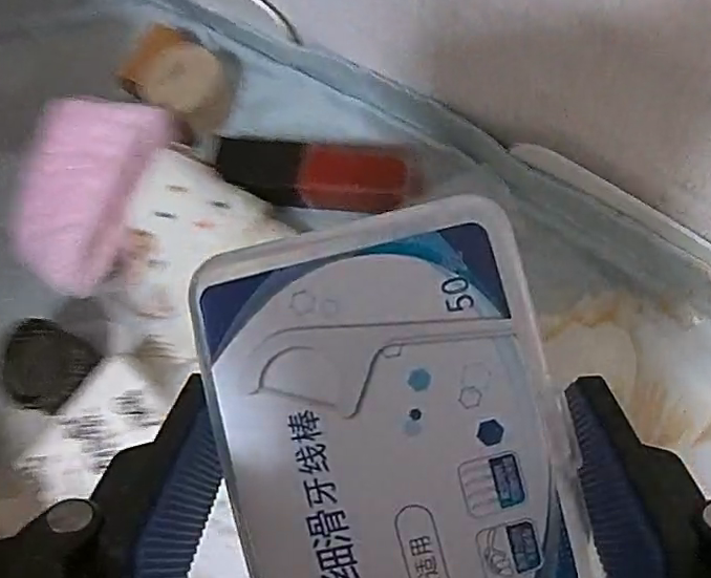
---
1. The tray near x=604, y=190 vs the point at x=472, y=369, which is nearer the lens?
The point at x=472, y=369
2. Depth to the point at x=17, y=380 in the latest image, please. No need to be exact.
24 centimeters
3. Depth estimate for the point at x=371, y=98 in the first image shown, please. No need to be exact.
27 centimeters
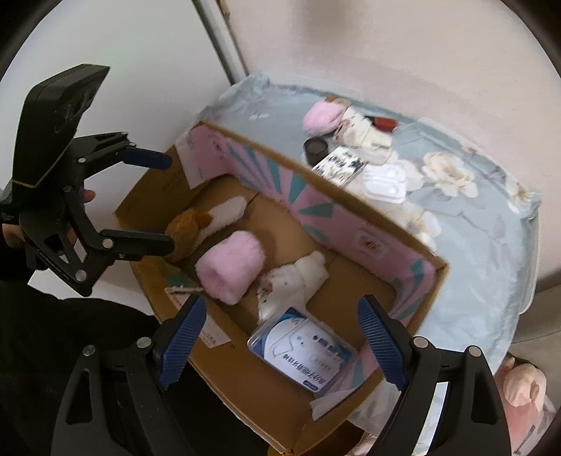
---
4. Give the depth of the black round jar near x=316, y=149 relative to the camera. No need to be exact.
28 centimeters
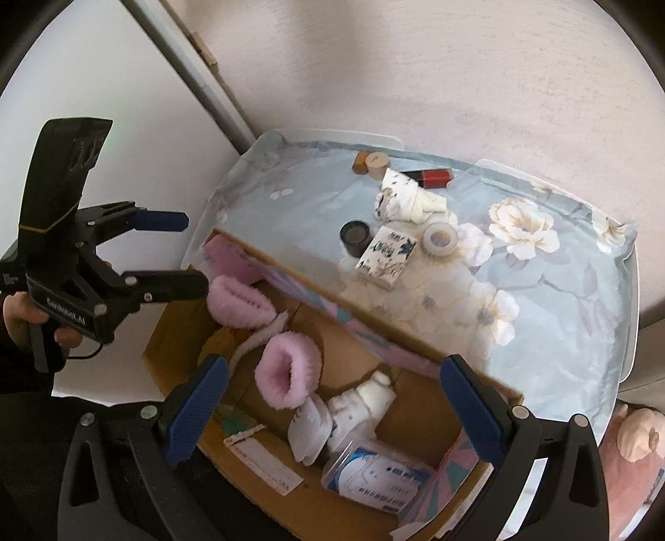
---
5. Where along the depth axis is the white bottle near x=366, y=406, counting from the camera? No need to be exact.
20 centimeters
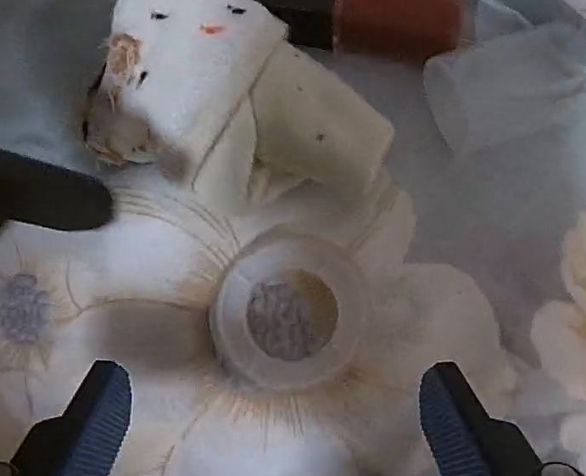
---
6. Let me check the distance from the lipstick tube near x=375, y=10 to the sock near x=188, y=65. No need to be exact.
6 centimeters
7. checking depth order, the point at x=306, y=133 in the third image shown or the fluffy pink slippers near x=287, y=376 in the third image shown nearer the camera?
The fluffy pink slippers near x=287, y=376 in the third image shown
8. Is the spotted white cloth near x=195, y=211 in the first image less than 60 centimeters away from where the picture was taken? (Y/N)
Y
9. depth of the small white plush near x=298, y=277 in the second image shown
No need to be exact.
21 centimeters
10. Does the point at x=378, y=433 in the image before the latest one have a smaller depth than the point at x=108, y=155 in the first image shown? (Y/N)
Y
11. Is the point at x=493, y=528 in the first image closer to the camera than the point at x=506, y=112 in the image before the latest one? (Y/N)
Y
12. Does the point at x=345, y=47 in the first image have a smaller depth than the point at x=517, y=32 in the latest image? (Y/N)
N
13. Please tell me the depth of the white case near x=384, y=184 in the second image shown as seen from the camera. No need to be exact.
26 centimeters
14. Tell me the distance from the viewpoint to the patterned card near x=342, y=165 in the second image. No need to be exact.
28 centimeters
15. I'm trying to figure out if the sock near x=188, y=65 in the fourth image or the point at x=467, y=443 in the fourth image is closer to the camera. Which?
The point at x=467, y=443 in the fourth image
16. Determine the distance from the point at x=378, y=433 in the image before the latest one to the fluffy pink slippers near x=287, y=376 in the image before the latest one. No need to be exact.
11 centimeters
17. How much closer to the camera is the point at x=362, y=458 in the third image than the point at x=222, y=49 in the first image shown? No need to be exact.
11 centimeters
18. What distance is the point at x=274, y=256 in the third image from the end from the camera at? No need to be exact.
26 centimeters
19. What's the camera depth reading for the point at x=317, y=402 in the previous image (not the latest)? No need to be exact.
21 centimeters
